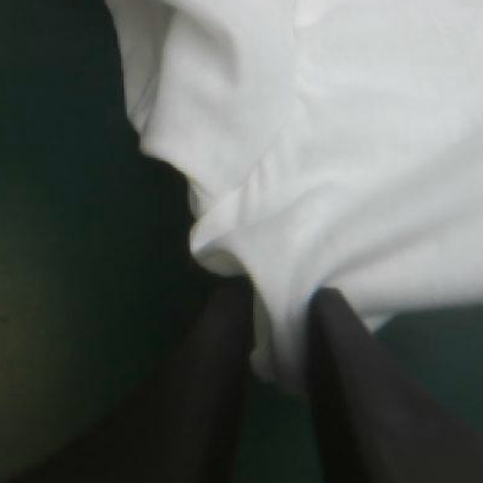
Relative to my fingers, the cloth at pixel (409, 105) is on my right.
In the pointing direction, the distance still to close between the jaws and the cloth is 5 cm.
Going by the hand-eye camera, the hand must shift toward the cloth up.
